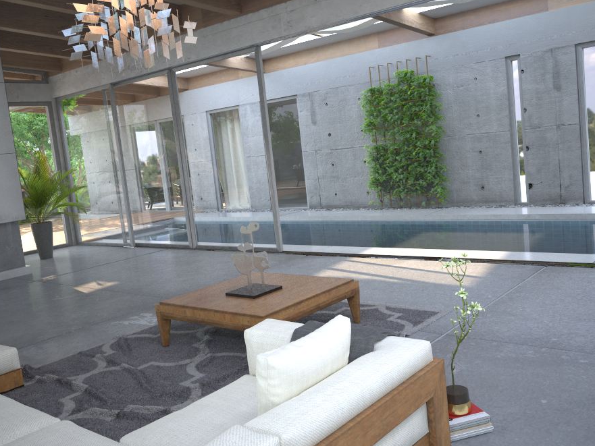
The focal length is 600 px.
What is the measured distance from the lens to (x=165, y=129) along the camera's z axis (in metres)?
9.24

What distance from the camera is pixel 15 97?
10.5m

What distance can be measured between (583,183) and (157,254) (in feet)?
22.1

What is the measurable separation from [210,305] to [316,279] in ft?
2.94

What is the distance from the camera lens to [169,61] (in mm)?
8708

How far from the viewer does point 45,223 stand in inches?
385

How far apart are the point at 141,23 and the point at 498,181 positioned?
8.04 meters

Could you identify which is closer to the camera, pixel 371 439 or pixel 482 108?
pixel 371 439

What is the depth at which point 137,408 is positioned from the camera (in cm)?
338

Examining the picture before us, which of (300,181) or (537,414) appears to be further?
(300,181)

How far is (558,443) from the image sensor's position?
2562mm

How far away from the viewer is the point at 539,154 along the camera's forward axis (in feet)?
31.8

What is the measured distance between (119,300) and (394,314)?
3034mm

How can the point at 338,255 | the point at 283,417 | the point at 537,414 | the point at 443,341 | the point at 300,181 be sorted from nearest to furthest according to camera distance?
the point at 283,417, the point at 537,414, the point at 443,341, the point at 338,255, the point at 300,181

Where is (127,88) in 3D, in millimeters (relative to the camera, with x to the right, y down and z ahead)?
(-2755, -2177, 9704)

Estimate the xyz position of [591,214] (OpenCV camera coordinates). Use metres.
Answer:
(4.16, -0.12, 8.41)

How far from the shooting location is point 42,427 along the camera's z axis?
266 centimetres

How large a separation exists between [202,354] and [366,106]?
8.15m

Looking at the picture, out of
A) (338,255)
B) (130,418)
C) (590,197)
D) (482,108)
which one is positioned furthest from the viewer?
(482,108)

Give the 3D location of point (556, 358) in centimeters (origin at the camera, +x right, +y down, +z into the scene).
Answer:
(151, 79, 347)

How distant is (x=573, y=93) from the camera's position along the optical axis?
921 centimetres

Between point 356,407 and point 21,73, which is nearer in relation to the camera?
point 356,407

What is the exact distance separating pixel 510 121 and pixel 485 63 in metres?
1.07
